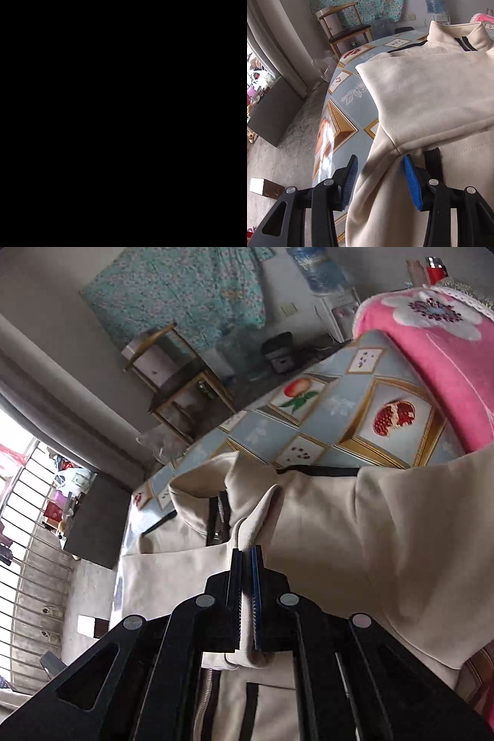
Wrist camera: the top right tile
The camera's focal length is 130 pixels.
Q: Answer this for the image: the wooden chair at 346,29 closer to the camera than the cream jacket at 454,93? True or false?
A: false
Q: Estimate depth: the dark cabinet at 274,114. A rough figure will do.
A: 0.97 metres
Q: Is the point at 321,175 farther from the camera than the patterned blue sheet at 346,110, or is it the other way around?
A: the patterned blue sheet at 346,110
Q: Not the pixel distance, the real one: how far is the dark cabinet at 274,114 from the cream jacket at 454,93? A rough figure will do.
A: 1.30 metres
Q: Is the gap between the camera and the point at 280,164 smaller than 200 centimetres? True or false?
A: true
